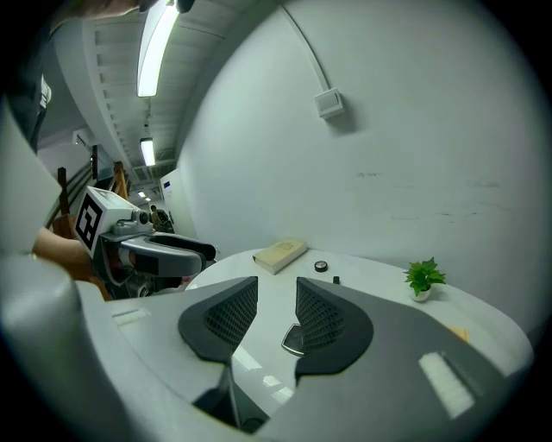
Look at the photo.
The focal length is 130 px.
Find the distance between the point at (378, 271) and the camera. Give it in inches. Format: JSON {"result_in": 14.0}
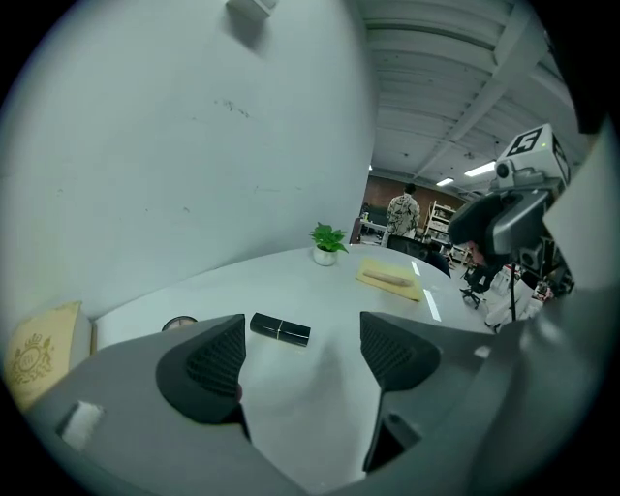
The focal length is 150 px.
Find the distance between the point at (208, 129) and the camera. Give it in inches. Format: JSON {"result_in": 6.8}
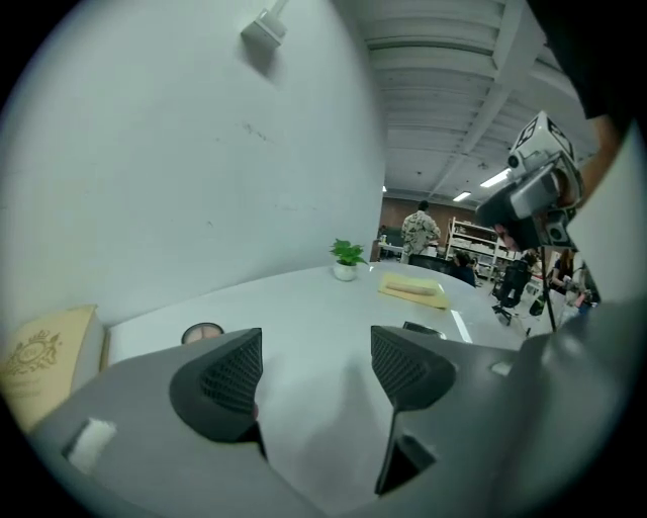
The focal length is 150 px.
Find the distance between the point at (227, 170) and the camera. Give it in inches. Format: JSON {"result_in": 8.8}
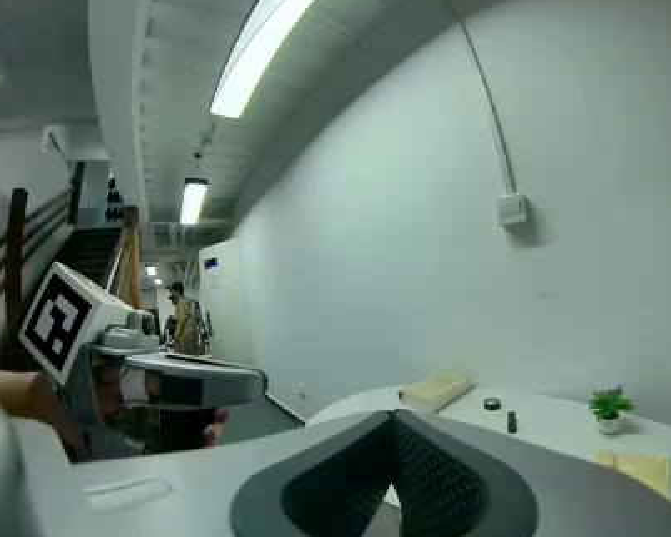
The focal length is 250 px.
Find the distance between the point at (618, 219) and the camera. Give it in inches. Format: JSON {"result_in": 15.2}
